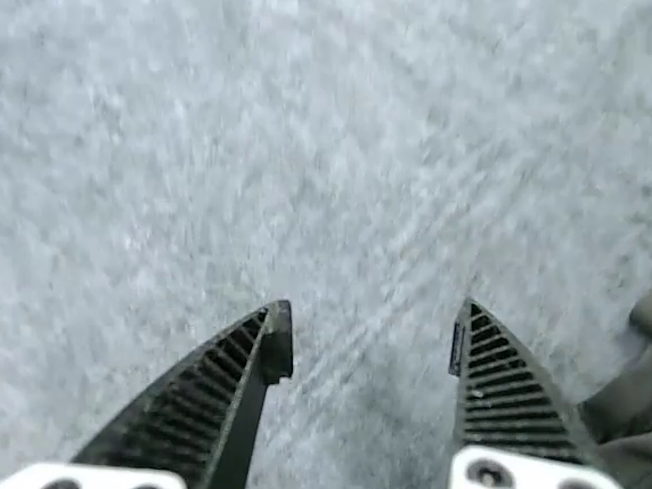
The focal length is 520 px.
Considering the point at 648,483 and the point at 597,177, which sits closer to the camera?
the point at 648,483

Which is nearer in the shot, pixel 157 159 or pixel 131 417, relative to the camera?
pixel 131 417

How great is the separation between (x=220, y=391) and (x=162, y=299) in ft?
0.317

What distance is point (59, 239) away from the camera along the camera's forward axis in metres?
0.192

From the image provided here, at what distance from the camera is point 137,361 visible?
0.181m

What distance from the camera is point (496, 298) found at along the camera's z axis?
7.41 inches

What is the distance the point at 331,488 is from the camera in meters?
0.171

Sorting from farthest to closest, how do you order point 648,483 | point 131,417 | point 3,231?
point 3,231 → point 648,483 → point 131,417

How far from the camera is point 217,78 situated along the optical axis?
0.693 ft

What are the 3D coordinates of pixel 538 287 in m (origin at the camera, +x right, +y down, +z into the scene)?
(0.076, 0.015, 0.190)

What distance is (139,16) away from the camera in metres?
0.218

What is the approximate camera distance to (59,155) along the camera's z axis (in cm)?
20.0

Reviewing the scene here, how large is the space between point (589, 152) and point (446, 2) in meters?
0.086

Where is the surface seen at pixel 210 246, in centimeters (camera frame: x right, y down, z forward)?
(-4.3, 0.1, 19.2)

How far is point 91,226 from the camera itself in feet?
0.635

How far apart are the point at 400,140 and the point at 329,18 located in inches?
2.51

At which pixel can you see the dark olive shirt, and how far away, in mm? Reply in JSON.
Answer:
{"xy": [644, 418], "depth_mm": 178}

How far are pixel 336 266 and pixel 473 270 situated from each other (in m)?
0.050
